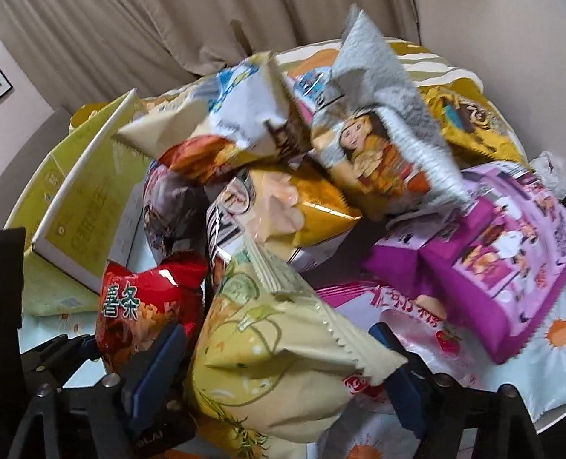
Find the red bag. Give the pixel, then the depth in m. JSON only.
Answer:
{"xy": [139, 306], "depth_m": 0.136}

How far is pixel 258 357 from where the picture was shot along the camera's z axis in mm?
76

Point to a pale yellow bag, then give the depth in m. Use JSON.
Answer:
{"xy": [267, 328], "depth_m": 0.082}

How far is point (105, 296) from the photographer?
14.5 cm

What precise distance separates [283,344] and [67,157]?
553mm

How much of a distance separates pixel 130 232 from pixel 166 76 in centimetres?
140.2

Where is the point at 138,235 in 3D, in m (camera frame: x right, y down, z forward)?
(-0.181, 0.004, 0.293)

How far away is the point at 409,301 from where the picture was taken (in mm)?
126

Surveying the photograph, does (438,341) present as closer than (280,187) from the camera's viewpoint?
Yes

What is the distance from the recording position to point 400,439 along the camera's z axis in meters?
0.104

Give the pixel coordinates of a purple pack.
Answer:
(501, 264)

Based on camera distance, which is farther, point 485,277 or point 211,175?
point 211,175

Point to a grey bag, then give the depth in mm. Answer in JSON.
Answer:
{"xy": [382, 136], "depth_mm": 111}

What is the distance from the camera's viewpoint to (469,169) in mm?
115

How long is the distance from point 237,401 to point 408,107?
0.156m

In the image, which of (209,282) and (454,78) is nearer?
(209,282)

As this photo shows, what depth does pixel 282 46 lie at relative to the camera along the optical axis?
1144 millimetres

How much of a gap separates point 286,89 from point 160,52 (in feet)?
4.807

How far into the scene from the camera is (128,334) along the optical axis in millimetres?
134

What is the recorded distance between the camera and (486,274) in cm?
7.1

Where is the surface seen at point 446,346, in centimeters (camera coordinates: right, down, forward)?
(8.5, 5.7, 10.5)
